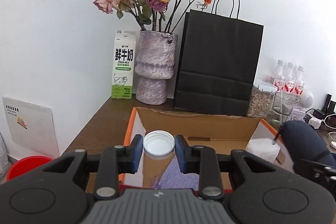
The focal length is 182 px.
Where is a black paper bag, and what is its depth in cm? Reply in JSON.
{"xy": [219, 68], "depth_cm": 55.1}
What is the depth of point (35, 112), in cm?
79.3
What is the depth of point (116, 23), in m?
0.63
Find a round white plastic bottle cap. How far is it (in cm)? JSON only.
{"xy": [159, 142], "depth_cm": 15.2}
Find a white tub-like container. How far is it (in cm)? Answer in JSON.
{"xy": [261, 148], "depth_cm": 27.2}
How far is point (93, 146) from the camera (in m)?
0.36
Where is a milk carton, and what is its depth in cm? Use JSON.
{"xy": [123, 68], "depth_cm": 58.8}
